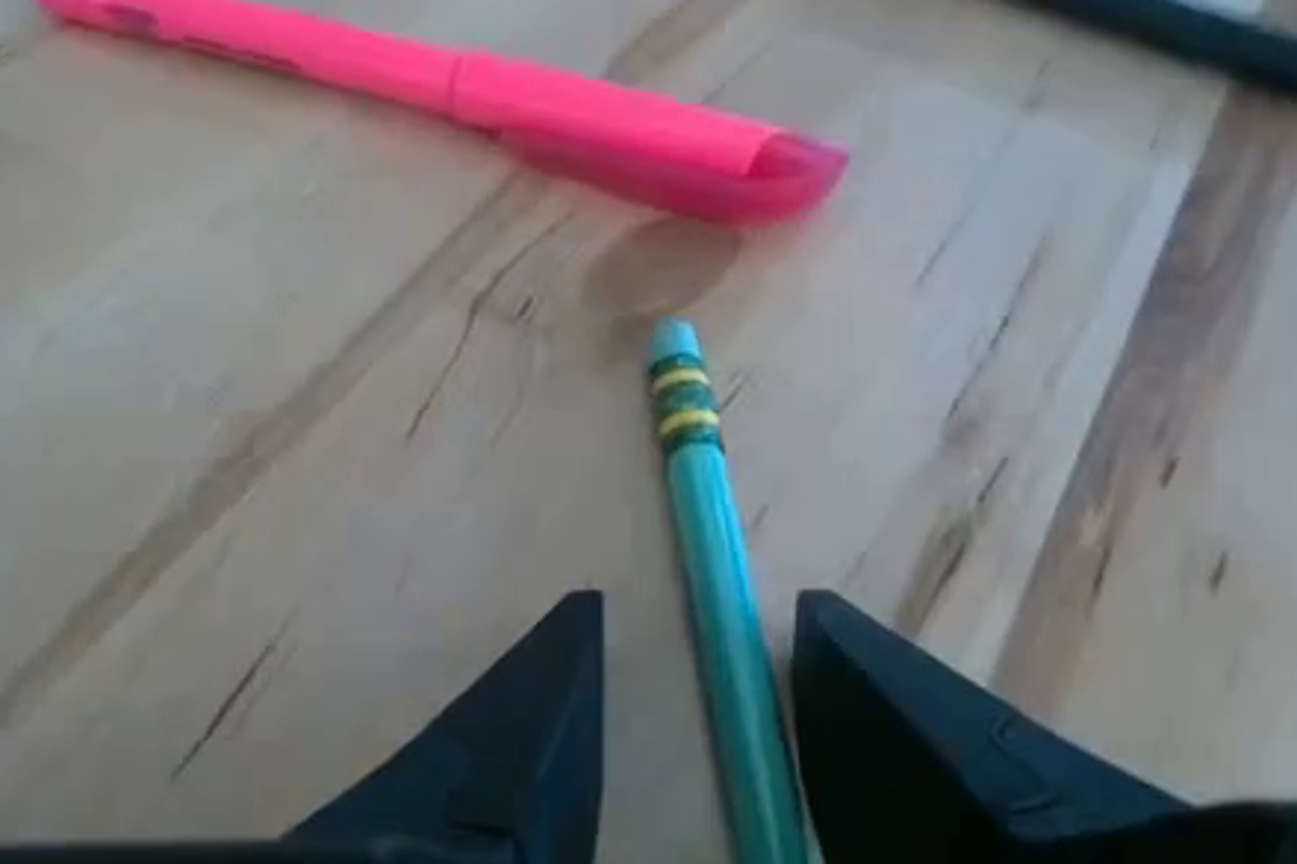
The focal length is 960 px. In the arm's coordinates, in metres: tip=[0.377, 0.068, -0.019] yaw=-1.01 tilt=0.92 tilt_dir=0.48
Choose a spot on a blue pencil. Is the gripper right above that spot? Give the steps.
Blue pencil: pixel (732, 650)
Going straight down, the gripper lands at: (693, 635)
Offset right in the picture ≈ 0.002 m
Offset up in the picture ≈ -0.004 m
Picture right, in the arm's axes = (cos(yaw), sin(yaw)) = (cos(-1.01), sin(-1.01)) = (0.532, -0.847)
Picture up, in the arm's axes = (-sin(yaw), cos(yaw)) = (0.847, 0.532)
Move = offset right · picture right + offset up · picture up = 0.002 · (0.532, -0.847) + (-0.004) · (0.847, 0.532) = (-0.002, -0.004) m
Target = tip + move = (0.377, 0.068) + (-0.002, -0.004) = (0.375, 0.064) m
Distance to move = √((-0.002)² + (-0.004)²) = 0.004 m
Lined up (within 0.02 m)? 0.004 < 0.02, so yes
